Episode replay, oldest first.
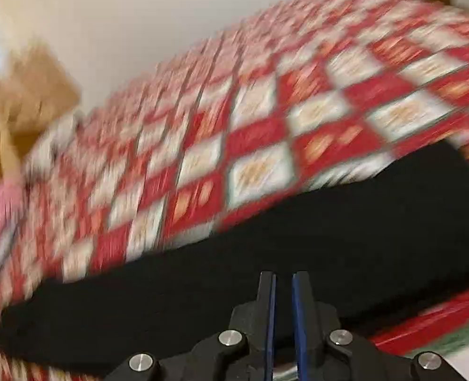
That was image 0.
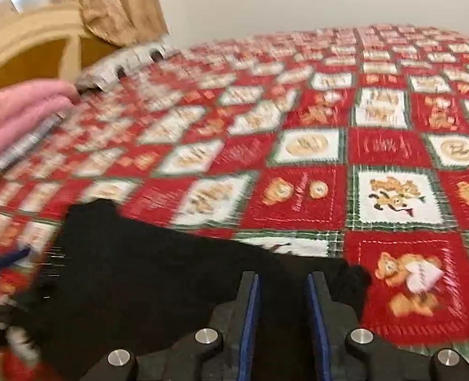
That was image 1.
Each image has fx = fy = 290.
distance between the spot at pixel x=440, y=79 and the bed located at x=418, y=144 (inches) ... 11.9
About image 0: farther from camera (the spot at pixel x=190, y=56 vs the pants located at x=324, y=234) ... spot at pixel x=190, y=56
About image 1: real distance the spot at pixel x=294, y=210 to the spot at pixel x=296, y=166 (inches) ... 3.0
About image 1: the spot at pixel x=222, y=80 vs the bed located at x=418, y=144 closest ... bed located at x=418, y=144
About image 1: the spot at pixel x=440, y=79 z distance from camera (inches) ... 17.8
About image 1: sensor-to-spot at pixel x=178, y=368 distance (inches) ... 2.5
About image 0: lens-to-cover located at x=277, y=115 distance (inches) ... 17.6
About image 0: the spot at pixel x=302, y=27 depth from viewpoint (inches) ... 30.0
